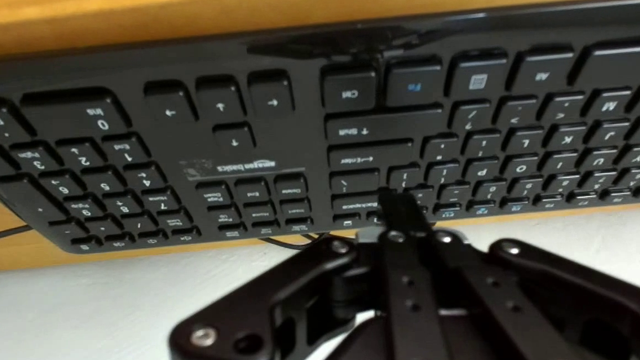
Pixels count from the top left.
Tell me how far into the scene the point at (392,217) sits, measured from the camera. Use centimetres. approximately 14.4 cm
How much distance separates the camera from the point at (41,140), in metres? approximately 0.164 m
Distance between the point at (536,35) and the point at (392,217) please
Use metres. approximately 0.081 m
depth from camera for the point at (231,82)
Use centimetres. approximately 14.6 cm
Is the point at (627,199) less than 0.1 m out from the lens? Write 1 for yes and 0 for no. 0
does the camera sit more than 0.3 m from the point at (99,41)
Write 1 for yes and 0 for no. 0
